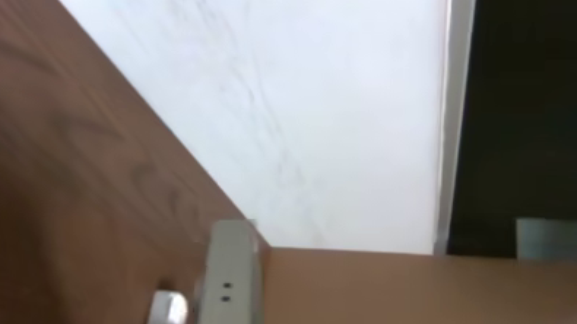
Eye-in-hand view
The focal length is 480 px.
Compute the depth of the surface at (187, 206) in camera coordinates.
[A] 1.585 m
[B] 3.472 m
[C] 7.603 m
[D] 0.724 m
D

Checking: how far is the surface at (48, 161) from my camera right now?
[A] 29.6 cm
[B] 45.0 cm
B

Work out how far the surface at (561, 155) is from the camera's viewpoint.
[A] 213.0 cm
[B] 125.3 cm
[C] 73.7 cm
C

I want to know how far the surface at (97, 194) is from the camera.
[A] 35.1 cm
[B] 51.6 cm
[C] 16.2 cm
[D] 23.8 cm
B

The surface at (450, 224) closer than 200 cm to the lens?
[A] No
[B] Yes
B

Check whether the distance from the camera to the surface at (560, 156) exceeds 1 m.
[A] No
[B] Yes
A

